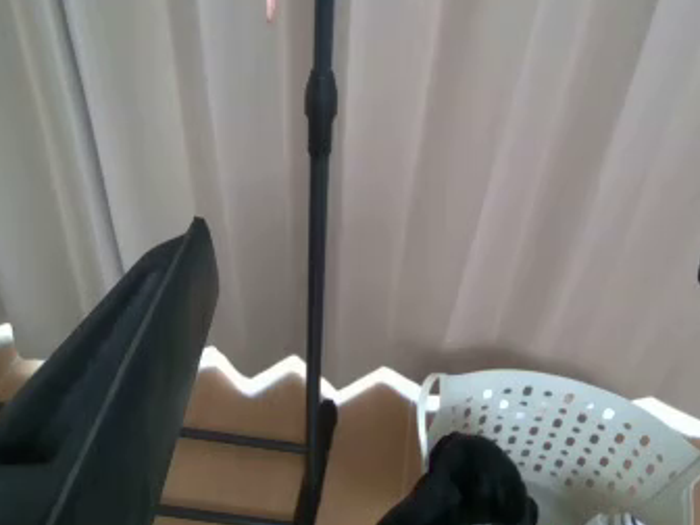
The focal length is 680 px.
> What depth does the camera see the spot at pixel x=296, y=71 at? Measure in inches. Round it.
40 inches from the camera.
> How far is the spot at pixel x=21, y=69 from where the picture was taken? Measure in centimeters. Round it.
Approximately 107 centimeters.
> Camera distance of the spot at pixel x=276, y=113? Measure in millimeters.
That's 1064 millimeters.
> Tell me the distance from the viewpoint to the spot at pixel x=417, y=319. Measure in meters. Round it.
Depth: 1.32 meters.
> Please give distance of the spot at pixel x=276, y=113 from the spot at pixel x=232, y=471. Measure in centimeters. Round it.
approx 69 centimeters
